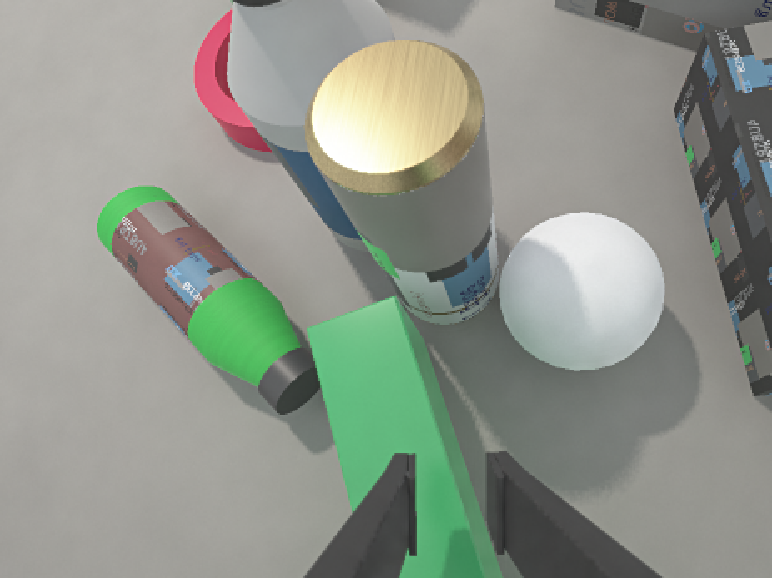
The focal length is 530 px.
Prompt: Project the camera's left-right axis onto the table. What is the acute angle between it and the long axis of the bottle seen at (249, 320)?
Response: Roughly 45°.

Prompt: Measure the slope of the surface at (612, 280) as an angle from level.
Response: Roughly 21°.

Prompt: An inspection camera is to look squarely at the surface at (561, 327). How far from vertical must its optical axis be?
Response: Roughly 48°.

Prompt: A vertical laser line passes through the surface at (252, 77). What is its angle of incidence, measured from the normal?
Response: Roughly 58°.

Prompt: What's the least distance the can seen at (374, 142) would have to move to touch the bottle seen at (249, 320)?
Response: Roughly 48 mm.

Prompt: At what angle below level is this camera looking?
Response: Roughly 65°.

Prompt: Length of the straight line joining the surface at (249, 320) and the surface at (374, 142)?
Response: Roughly 126 mm.

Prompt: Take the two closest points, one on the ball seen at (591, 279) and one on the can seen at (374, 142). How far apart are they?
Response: Roughly 5 mm.

